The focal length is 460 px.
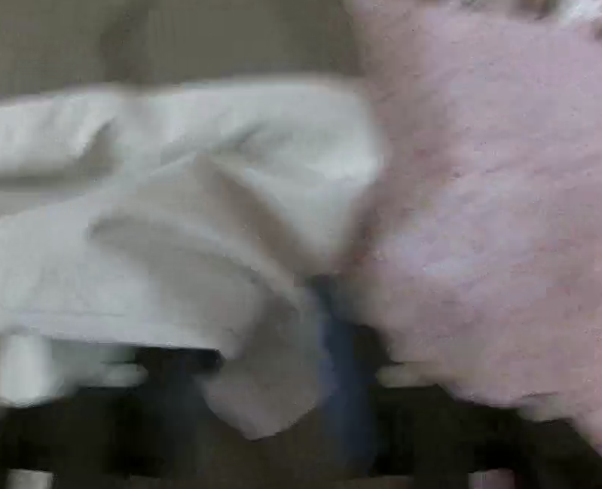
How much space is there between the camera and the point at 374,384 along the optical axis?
0.279 ft

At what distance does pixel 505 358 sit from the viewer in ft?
0.464

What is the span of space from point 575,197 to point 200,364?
6.79 inches

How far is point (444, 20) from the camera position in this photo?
24.7 cm

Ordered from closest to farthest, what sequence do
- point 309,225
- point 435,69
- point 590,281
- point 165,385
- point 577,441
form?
point 577,441, point 165,385, point 309,225, point 590,281, point 435,69

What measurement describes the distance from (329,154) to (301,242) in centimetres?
2.7

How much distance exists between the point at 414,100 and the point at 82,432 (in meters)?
0.188

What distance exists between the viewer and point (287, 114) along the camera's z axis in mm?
127

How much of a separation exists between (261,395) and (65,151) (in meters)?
0.088

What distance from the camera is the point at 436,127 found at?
19.4 cm

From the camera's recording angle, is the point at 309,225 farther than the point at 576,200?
No

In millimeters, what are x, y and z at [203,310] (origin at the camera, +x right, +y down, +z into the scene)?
(-22, 16, 106)

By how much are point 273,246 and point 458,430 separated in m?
0.067

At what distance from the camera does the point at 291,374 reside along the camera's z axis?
11.4 cm

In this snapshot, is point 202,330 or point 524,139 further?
point 524,139

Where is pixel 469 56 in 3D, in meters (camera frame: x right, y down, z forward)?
(0.095, -0.099, 0.229)

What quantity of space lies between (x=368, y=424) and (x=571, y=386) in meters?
0.103

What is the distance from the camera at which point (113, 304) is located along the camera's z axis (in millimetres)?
103

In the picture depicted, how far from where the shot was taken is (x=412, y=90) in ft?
0.673

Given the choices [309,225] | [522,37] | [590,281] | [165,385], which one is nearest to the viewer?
[165,385]

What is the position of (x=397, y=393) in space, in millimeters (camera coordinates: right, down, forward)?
(18, 28, 82)

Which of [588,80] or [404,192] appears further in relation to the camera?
[588,80]

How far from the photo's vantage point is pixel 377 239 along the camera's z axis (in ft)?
0.524
